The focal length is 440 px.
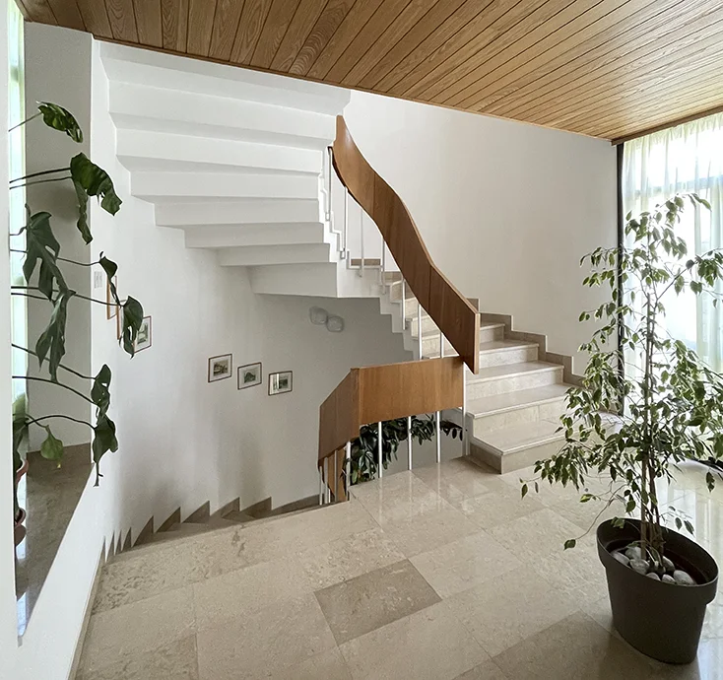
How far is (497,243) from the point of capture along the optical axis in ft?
15.9

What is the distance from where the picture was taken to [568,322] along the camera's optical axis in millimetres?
4191

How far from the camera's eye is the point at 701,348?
3.17m

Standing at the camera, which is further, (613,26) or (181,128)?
(181,128)

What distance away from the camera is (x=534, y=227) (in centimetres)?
450

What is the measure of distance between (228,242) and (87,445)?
2.07 m

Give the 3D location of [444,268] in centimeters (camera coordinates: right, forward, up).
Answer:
(101, 533, 87)

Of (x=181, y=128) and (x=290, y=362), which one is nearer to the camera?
(x=181, y=128)

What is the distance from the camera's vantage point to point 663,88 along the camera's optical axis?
261 centimetres

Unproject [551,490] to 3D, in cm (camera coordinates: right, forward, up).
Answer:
(122, 282, -97)

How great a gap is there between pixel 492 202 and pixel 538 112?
197 cm

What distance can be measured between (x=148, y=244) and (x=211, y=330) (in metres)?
1.12

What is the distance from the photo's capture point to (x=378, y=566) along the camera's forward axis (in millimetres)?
2070

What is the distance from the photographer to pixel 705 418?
4.61ft

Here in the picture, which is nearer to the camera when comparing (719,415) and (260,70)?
(719,415)

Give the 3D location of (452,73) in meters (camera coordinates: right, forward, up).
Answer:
(0.49, 2.36, 1.43)

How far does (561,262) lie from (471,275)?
112cm

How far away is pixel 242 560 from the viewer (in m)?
2.11

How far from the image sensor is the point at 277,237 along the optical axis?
136 inches

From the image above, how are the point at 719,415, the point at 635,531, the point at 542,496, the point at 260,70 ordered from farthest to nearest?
the point at 542,496, the point at 260,70, the point at 635,531, the point at 719,415

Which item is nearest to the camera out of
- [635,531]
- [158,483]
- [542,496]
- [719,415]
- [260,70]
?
[719,415]

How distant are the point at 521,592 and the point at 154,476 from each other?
284cm

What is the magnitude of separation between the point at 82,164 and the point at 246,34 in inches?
38.9
